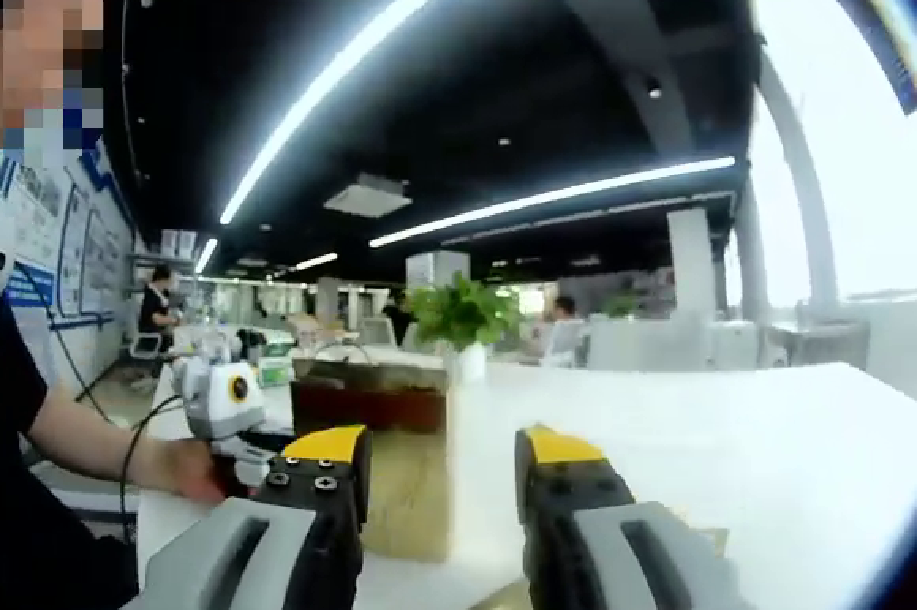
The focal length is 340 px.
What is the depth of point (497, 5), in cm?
167.9
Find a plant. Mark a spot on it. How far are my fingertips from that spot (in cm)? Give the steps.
Where the fingertips would meet: at (465, 416), depth: about 12.8 cm
Plant: at (465, 312), depth: about 95.4 cm
Ahead = object depth - fingertip depth = 95.4 - 12.8 = 82.6 cm
Right of the fingertips: about 6.9 cm
Down from the fingertips: about 3.8 cm
Straight-line distance = sqrt(ahead^2 + right^2 + down^2) = sqrt(82.6^2 + 6.9^2 + 3.8^2) = 83.0 cm
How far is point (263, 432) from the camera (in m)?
0.272
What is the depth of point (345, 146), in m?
3.405
